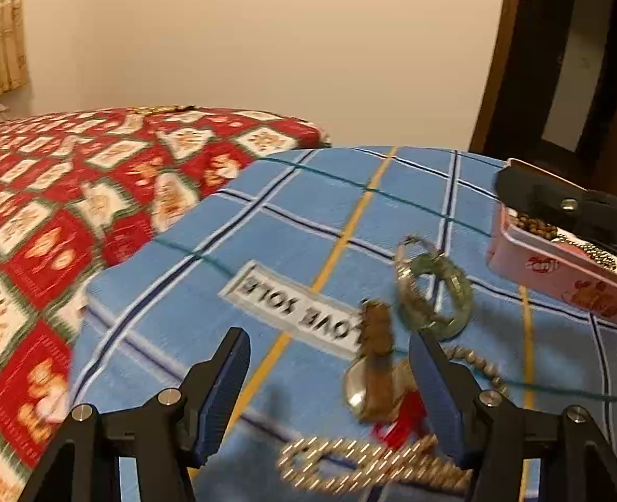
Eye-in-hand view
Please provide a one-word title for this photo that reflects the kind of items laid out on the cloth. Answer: Jewellery
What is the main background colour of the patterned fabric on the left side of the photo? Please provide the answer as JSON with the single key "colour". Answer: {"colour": "red"}
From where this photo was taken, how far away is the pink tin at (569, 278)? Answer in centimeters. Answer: About 19.4 cm.
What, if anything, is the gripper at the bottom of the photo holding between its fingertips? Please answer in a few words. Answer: Nothing; its fingers are open.
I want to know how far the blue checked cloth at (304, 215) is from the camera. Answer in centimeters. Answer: I'd estimate 26.7 cm.
